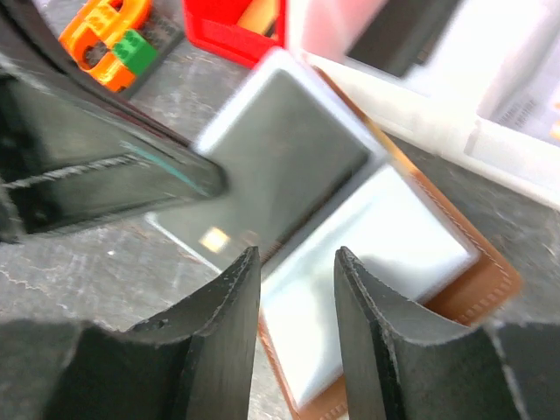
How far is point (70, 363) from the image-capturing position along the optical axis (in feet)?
0.109

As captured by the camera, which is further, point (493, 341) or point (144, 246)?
point (144, 246)

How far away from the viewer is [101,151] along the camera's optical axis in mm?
155

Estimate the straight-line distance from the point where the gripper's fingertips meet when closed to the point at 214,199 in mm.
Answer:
44

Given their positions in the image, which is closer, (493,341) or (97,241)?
(493,341)

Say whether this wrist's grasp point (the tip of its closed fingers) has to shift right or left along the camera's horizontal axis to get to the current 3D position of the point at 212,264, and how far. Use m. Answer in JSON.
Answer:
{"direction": "left", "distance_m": 0.038}

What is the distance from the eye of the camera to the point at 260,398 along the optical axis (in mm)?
245

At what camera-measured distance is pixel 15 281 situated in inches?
15.27

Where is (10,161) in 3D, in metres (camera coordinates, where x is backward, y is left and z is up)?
(-0.149, 0.102, 0.018)

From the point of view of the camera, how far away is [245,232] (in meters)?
0.171

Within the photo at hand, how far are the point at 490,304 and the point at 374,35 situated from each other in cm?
22.5

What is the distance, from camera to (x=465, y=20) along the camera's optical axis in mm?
258

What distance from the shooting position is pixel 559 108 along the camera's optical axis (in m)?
0.212

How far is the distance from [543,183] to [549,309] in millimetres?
68

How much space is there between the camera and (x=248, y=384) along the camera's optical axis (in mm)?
113

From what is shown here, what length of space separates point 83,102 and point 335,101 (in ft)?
0.314

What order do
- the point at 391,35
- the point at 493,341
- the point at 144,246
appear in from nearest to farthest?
the point at 493,341 < the point at 391,35 < the point at 144,246

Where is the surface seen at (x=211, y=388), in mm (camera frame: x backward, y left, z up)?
(-66, 12, -31)

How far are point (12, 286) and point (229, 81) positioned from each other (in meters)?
0.295

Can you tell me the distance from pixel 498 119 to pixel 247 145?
16.5 cm

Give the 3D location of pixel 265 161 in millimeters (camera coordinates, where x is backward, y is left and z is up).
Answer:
(-159, 6, 20)

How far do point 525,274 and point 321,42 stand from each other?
0.197m

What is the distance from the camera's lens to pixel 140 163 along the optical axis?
0.512ft

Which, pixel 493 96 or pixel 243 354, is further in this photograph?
pixel 493 96

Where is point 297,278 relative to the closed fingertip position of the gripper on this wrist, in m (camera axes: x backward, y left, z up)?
(-0.018, -0.001, -0.013)

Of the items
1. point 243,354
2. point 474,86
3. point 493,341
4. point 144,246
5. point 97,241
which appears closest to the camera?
point 493,341

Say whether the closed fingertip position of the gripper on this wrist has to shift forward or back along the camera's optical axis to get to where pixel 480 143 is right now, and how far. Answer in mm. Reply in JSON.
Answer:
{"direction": "forward", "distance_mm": 44}
